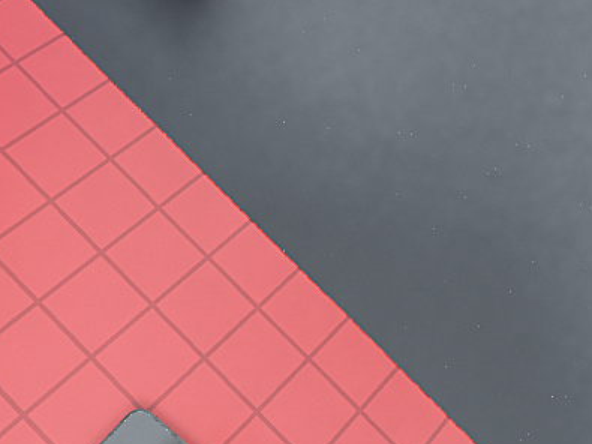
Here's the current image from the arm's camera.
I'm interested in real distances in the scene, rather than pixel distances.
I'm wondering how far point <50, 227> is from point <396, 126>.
1.31 m
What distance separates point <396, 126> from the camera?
1.60 m
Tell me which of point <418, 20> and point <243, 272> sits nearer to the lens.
point <243, 272>
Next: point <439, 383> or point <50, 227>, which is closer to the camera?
point <50, 227>
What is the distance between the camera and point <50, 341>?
0.37 m
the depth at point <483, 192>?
1.57 m
